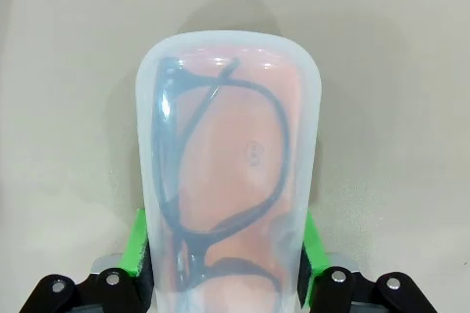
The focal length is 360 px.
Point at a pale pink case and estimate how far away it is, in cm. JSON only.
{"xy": [226, 182], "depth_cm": 11.2}
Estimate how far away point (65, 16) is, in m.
0.123
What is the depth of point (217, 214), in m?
0.115
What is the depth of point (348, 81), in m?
0.139
